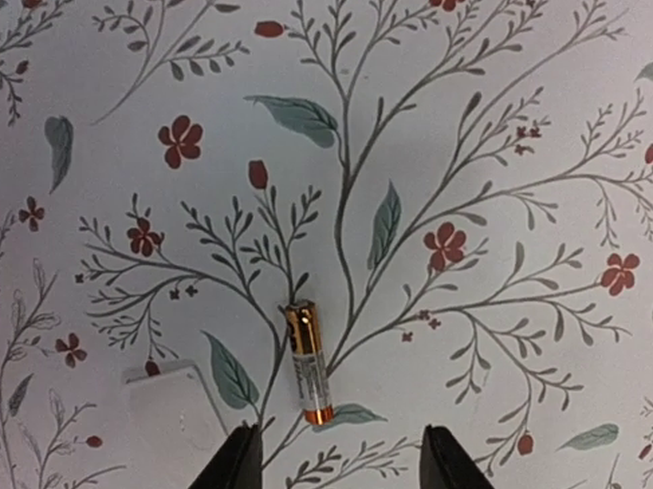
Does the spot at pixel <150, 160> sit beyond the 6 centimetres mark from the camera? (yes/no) yes
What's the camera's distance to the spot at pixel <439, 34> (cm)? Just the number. 13.9
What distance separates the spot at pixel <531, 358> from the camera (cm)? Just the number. 15.6
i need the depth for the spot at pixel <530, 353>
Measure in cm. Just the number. 15.6
